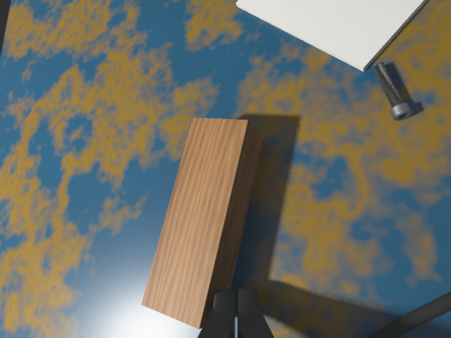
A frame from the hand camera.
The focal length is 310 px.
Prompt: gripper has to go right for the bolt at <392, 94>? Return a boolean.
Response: True

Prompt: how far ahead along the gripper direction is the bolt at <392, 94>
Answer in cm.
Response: 2.5 centimeters

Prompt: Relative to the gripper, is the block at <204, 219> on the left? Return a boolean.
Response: True

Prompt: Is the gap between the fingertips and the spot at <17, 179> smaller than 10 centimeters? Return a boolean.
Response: False

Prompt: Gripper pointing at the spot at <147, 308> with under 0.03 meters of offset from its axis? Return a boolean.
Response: False

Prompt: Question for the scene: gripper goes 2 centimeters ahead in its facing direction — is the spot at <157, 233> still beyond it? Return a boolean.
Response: True

